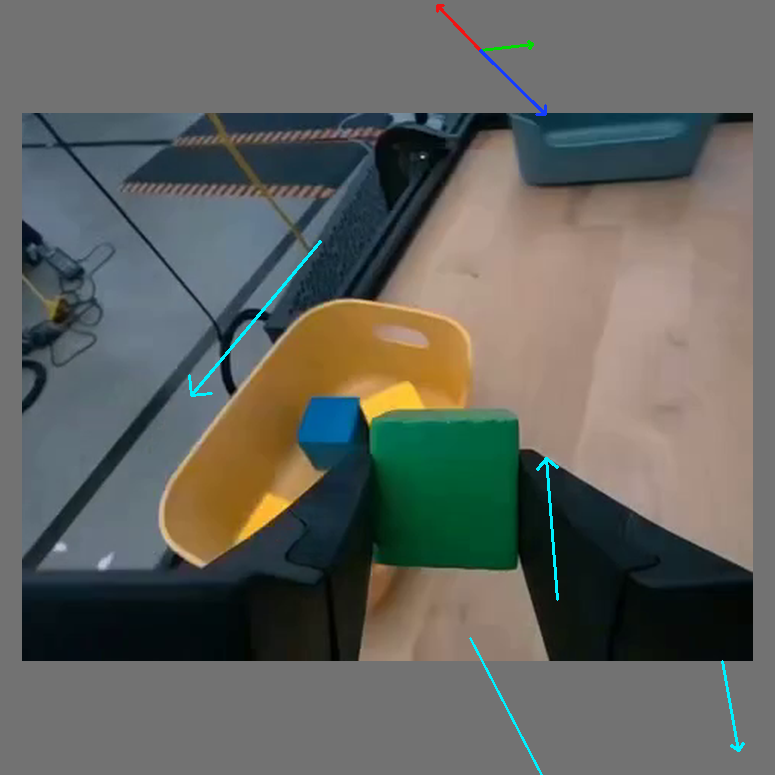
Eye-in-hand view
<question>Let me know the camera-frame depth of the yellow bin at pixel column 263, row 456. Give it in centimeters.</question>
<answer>Roughly 26.3 cm.</answer>
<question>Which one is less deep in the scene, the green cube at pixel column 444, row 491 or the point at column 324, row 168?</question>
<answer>The green cube at pixel column 444, row 491 is closer.</answer>
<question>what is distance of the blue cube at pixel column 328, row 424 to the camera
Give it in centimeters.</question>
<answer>Depth: 25.6 cm.</answer>
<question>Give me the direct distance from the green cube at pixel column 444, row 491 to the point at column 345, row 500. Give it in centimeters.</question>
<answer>Somewhere around 2.3 cm.</answer>
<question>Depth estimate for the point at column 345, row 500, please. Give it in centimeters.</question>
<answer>Roughly 7.9 cm from the viewpoint.</answer>
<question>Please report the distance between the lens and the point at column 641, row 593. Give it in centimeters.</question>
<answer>It's roughly 5.6 cm from the lens.</answer>
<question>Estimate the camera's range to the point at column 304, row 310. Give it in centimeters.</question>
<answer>That's 80.3 cm.</answer>
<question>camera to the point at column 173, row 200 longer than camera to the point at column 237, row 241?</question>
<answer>yes</answer>
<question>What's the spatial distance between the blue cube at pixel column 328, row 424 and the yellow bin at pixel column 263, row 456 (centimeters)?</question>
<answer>About 4.0 cm, straight-line.</answer>
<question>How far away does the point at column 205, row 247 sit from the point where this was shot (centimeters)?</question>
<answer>210.1 cm from the camera.</answer>
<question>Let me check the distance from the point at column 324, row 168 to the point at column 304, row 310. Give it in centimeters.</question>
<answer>Estimated: 171.8 cm.</answer>
